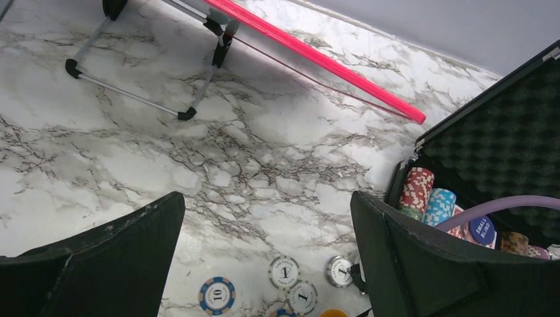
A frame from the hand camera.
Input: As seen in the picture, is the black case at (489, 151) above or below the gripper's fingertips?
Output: above
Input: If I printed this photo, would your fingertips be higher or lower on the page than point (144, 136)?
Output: lower
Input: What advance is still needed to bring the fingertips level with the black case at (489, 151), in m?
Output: 0.180 metres
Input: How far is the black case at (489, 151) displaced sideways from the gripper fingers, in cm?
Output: right 29.6 centimetres
